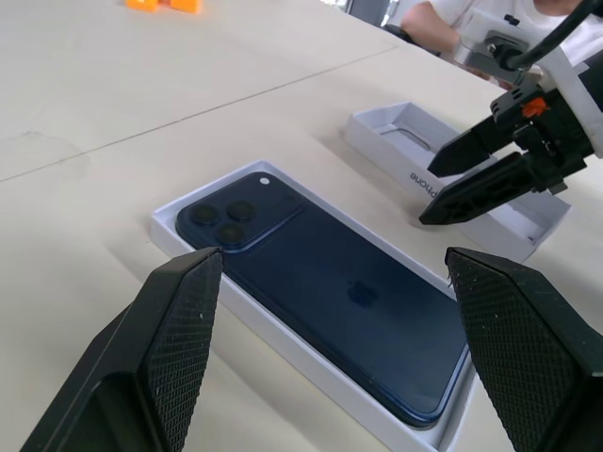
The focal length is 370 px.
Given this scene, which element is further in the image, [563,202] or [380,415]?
[563,202]

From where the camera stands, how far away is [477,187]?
229 mm

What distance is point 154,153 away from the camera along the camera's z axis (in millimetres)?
250

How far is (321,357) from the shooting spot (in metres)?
0.163

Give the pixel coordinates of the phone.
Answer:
(320, 282)

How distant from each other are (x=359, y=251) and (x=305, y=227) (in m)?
0.034

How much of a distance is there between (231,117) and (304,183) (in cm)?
9.2

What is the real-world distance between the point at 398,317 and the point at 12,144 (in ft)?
0.816

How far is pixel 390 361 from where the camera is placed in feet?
0.542

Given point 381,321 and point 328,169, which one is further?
point 328,169

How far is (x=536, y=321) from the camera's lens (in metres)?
0.066

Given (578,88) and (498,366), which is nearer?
(498,366)

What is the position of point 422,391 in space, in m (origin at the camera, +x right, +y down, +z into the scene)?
(0.051, 0.070, 0.158)

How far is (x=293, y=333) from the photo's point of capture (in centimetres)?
17.0

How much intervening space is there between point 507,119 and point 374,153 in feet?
0.352

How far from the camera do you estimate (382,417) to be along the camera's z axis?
5.89 inches

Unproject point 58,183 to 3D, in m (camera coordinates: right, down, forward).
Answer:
(-0.141, -0.026, 0.211)

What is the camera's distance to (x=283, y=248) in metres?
0.200

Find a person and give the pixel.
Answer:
[452, 14]
